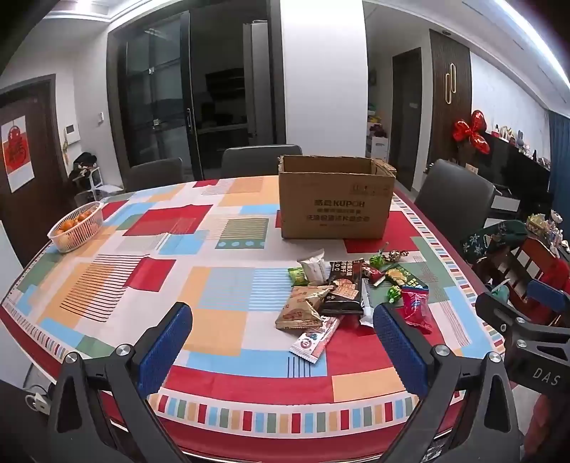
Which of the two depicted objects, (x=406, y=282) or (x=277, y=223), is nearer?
(x=406, y=282)

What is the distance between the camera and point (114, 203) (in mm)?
794

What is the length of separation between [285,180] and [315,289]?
0.689 ft

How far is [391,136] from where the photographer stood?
9.957ft

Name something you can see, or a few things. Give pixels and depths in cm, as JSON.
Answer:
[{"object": "patterned tablecloth", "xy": [221, 321], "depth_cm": 30.9}, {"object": "open cardboard box", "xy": [335, 199], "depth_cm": 41.7}]

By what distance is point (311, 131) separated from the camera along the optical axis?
143.6 centimetres

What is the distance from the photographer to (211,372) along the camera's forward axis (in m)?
0.237

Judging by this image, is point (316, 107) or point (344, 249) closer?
point (344, 249)

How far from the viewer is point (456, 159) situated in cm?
202.2

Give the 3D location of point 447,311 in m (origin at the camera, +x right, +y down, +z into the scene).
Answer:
(0.286, 0.118, 0.285)

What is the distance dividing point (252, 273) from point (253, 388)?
0.214 metres

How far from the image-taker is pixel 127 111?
1353 millimetres

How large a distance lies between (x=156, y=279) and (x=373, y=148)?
3.819 metres

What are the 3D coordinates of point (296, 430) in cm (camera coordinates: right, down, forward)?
(1.5, 20.5, 17.3)

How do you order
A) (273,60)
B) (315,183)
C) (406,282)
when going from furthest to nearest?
(273,60), (315,183), (406,282)

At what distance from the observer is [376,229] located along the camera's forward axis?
1.483ft

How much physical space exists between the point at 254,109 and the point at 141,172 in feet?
3.607

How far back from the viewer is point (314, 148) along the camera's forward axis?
151.0 cm
